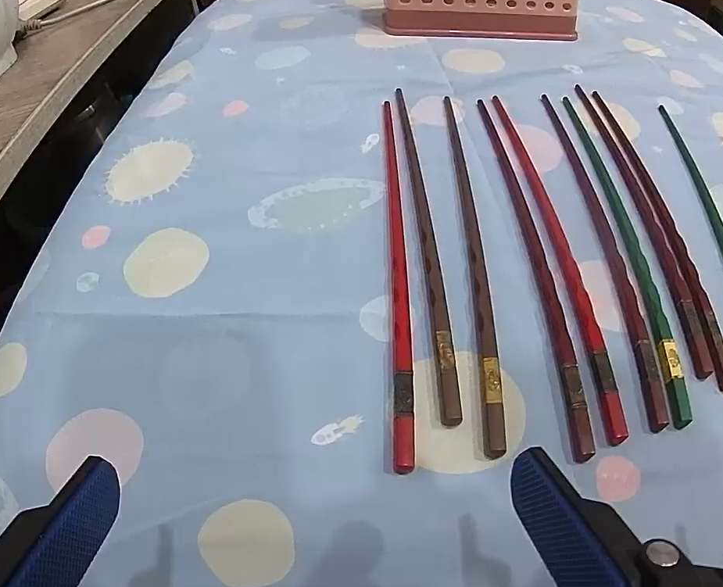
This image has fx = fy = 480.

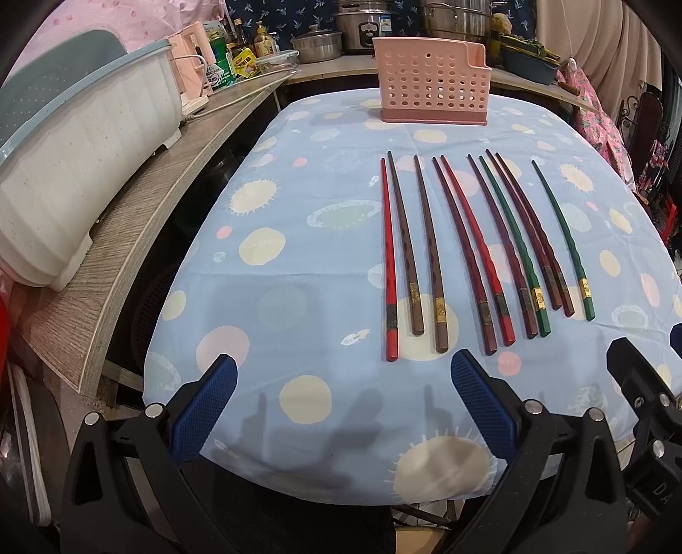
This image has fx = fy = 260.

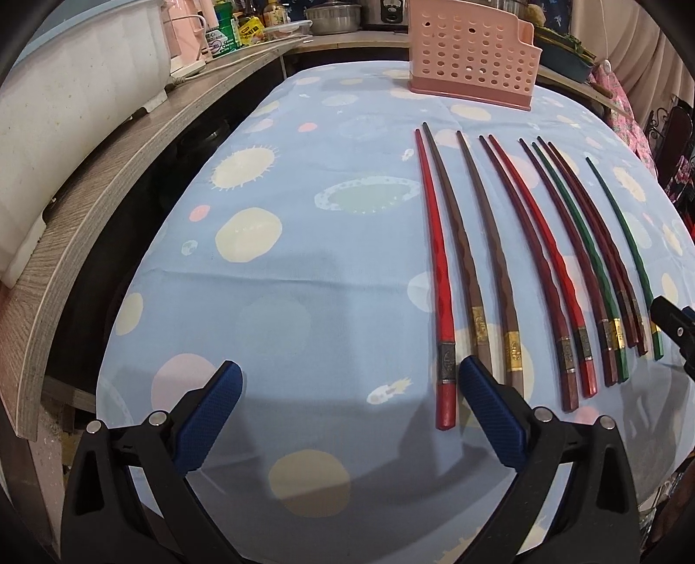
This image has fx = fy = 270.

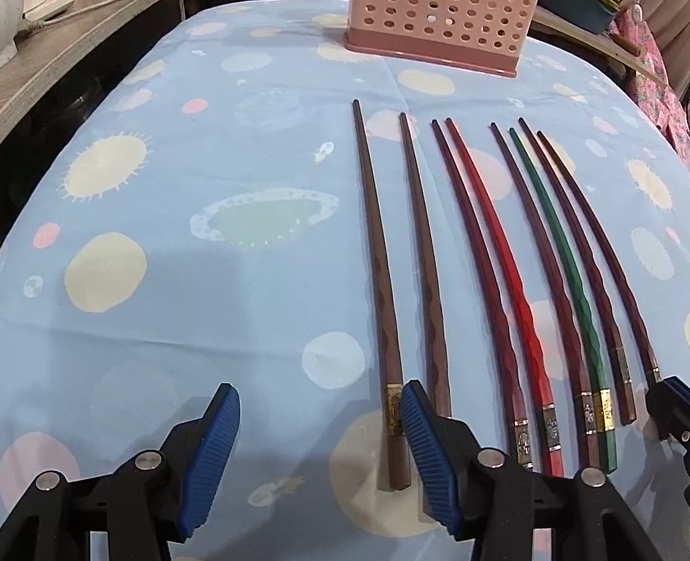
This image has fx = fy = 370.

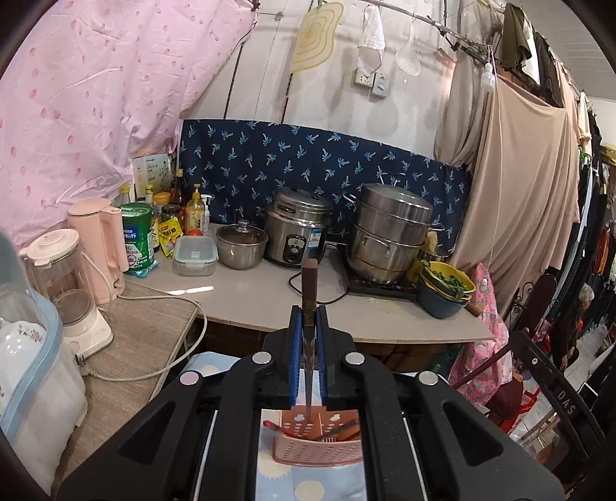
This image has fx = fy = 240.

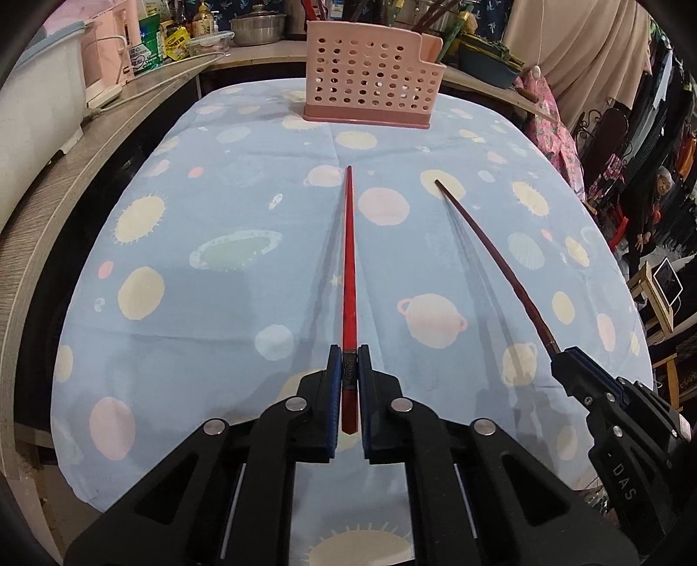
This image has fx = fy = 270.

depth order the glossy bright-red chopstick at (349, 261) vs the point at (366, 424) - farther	the glossy bright-red chopstick at (349, 261)
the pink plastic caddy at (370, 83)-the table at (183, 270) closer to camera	the table
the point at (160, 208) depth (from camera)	0.207 m
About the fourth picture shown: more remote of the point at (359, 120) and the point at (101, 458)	the point at (359, 120)
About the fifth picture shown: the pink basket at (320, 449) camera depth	0.251 m
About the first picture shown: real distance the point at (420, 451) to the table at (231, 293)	0.114 m
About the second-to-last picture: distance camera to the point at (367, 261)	0.792 m
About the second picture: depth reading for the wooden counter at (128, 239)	0.191 m
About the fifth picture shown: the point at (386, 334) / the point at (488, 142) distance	1.012 m
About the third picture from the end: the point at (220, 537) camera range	0.098 m
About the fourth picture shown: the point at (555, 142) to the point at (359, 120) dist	0.164 m
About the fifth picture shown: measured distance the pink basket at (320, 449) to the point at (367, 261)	0.622 m
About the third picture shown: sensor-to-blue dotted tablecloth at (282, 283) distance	0.143 m
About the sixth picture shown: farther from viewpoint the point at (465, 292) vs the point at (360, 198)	the point at (360, 198)
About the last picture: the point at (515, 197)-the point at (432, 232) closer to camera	the point at (432, 232)
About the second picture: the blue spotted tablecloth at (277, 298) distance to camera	0.206 m
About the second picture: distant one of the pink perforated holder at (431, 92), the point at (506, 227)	the pink perforated holder at (431, 92)
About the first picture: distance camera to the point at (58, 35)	0.345 m
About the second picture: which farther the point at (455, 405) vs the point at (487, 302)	the point at (487, 302)
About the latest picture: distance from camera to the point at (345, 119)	0.314 m
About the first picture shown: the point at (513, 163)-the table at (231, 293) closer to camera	the table at (231, 293)
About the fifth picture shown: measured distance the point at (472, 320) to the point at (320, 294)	0.647 m
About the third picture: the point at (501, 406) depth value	0.072 m
